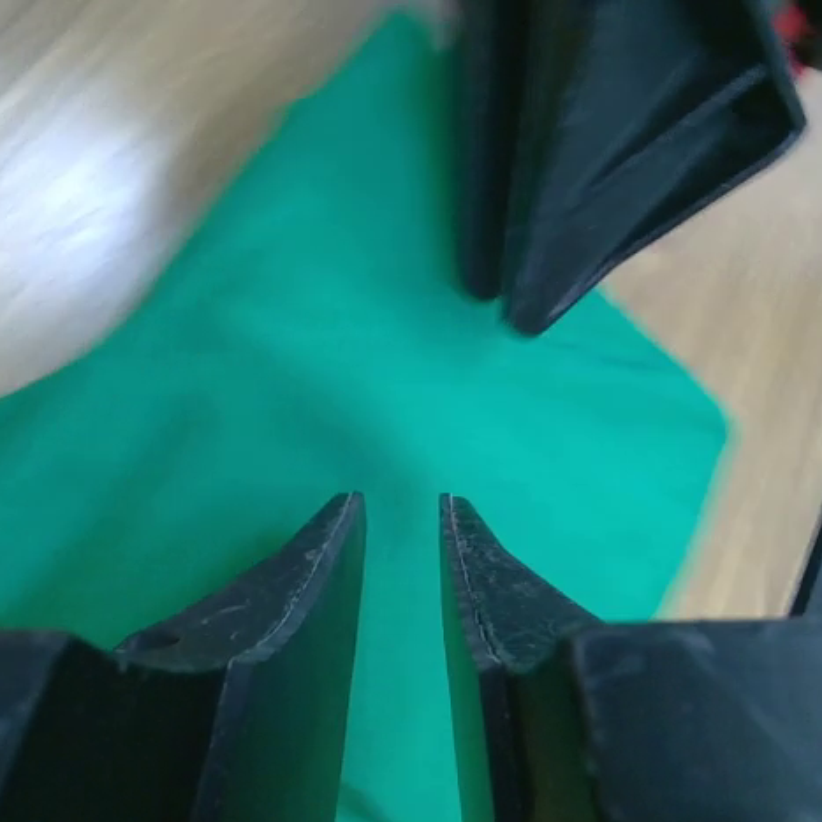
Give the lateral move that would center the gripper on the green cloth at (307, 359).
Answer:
I'd say 27 mm left.
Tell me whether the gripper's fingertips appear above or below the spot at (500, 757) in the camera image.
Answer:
In the camera image, the gripper's fingertips are above the spot at (500, 757).
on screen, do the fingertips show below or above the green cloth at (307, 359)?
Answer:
In the image, the fingertips are below the green cloth at (307, 359).
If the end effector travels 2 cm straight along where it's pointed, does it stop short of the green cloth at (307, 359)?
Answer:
yes
